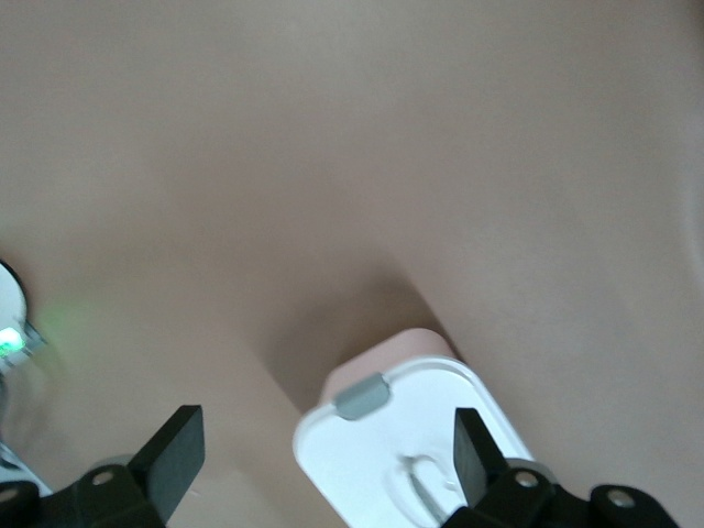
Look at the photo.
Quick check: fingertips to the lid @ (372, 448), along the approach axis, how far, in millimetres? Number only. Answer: 313
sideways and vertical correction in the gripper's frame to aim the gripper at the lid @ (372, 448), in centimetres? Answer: right 2.9 / down 17.4
